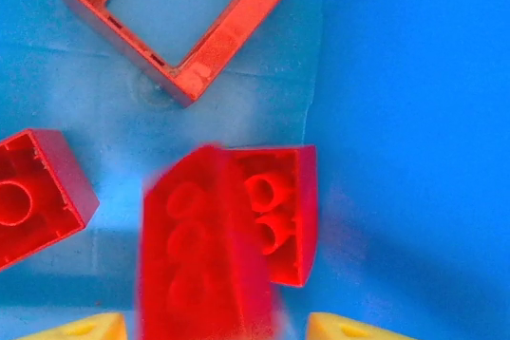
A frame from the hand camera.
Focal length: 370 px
In a horizontally flipped print of this photo, which half, right or left, should you tell a friend to check for the red lego at column 19, row 197?
right
Scanning this image left to right, as in English, would you reach the blue bin at column 378, row 65 after or before the centre?
after
